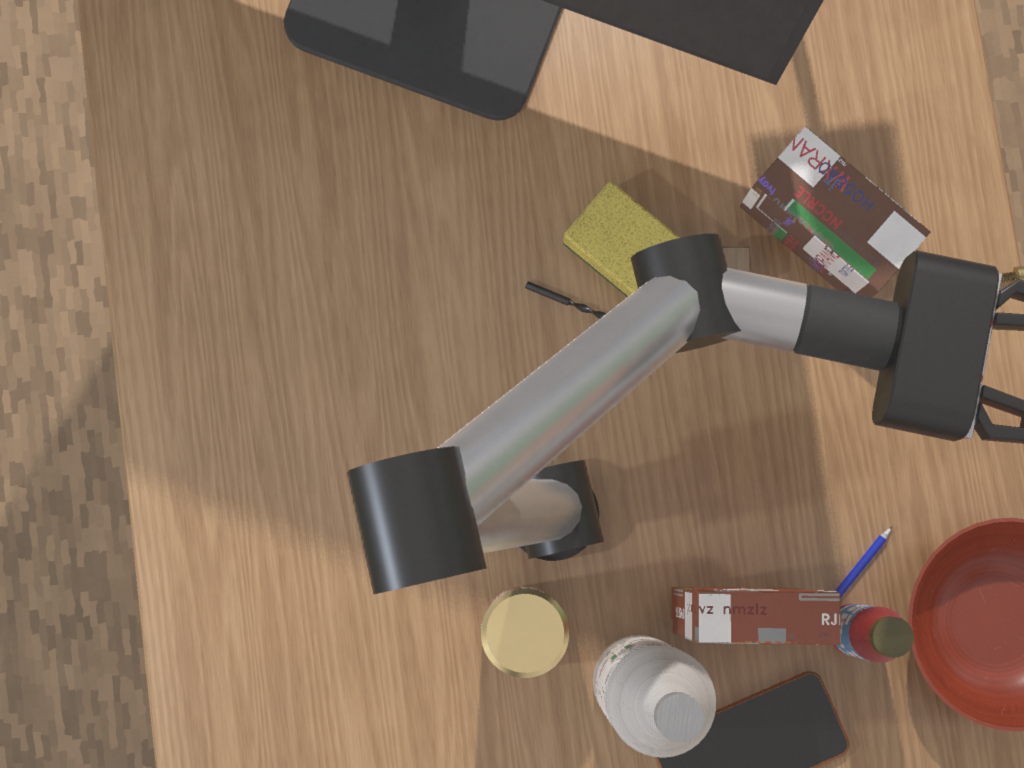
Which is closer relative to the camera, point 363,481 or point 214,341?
point 363,481

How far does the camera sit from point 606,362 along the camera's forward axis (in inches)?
33.74

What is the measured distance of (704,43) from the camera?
1188 mm

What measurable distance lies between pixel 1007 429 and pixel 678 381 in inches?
15.36

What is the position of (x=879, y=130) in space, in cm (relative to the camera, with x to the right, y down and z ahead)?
(31.4, -21.7, 131.2)

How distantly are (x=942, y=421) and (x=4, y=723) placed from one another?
1636 millimetres

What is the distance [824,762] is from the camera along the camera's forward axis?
124.3cm

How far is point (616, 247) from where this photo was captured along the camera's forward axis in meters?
1.266

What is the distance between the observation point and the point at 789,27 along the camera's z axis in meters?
1.099

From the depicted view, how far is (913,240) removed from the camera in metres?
1.224

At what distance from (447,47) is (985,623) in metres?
0.658

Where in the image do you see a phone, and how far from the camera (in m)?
[771, 730], 1.245 m

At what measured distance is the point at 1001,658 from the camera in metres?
1.256

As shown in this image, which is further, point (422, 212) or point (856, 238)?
point (422, 212)

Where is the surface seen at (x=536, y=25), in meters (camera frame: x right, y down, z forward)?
(0.021, -0.306, 1.312)

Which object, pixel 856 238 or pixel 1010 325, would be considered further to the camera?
pixel 856 238

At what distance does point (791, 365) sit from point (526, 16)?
373 millimetres

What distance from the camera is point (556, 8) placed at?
1.314m
